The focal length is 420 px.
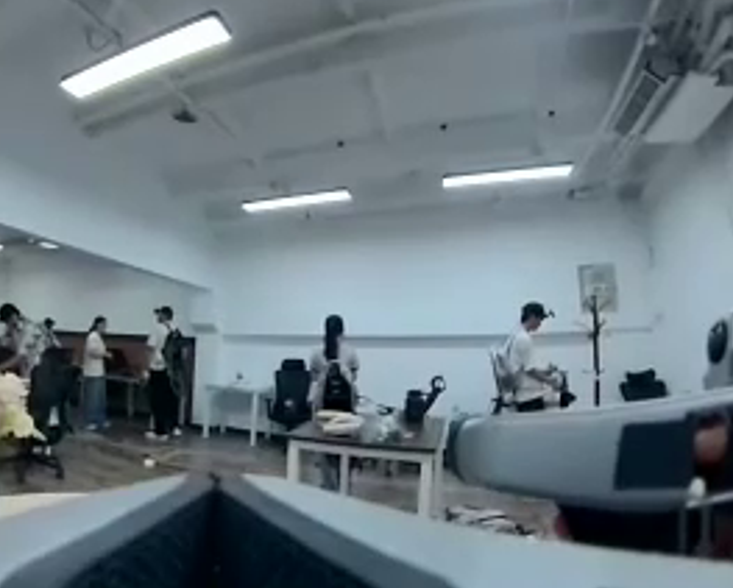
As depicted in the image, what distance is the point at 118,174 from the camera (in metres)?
3.648

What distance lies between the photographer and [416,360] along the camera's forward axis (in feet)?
15.817

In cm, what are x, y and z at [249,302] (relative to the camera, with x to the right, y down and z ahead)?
(-146.5, 11.8, 520.8)

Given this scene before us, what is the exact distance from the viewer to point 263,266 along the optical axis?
5243mm

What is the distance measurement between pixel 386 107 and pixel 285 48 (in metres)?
1.133

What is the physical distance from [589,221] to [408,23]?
3.212 meters

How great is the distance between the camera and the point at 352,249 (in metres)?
5.088

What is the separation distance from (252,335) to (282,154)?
2306mm

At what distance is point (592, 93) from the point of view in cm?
349.5

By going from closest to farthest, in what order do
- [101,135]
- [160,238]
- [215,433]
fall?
[101,135], [160,238], [215,433]

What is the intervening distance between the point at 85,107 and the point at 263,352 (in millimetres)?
3522

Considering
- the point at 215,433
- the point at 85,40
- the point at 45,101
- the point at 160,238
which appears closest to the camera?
the point at 85,40

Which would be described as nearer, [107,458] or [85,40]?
[85,40]

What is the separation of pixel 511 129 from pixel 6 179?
4.444 metres

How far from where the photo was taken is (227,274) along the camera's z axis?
17.367ft

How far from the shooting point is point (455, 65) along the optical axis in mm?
3131

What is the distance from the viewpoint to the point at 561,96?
139.15 inches

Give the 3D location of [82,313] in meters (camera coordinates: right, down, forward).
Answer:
(-3.694, 0.314, 4.668)

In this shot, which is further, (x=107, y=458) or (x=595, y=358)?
(x=595, y=358)

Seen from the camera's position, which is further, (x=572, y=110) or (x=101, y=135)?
(x=572, y=110)

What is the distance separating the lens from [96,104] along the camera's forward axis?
2973mm

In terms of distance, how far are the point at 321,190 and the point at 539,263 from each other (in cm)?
250.4

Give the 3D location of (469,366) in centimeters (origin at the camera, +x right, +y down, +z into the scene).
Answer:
(112.3, 77.5, 472.2)
